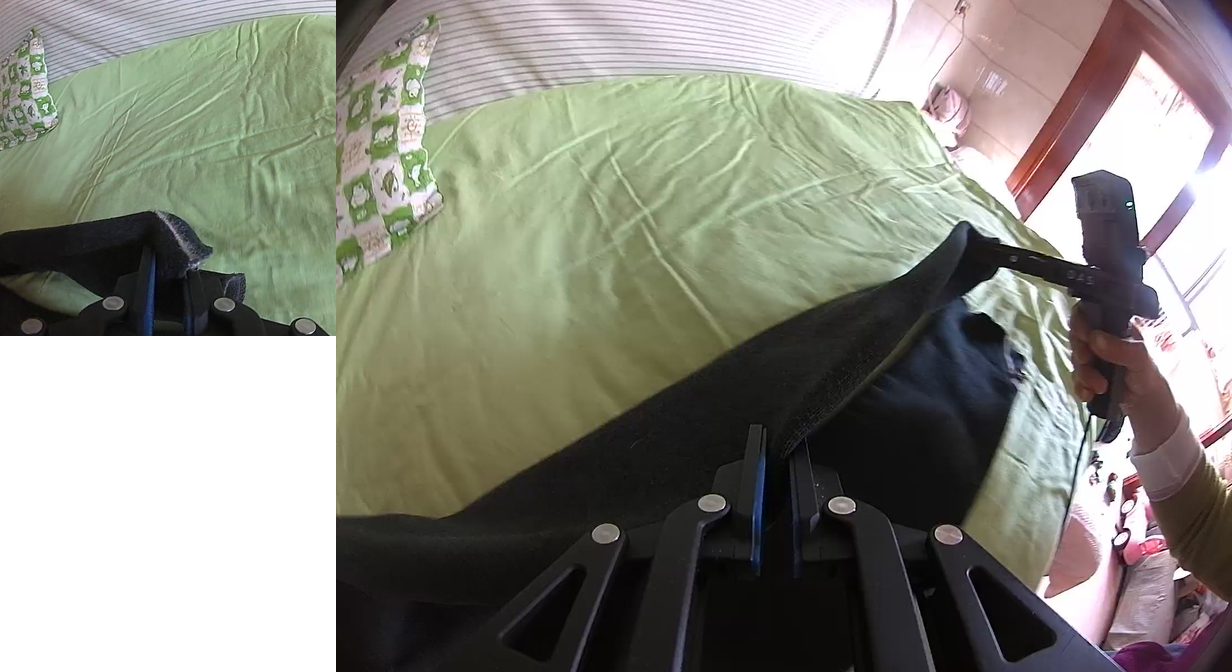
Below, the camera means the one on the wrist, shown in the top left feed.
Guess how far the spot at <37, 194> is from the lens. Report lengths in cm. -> 40.0 centimetres
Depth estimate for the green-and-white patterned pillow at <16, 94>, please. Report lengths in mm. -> 500 millimetres
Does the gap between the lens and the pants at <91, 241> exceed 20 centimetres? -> No
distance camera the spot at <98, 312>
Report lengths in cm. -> 7.4 centimetres
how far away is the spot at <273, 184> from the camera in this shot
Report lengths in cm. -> 20.4 centimetres
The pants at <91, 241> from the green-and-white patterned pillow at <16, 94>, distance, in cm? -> 51.7 centimetres
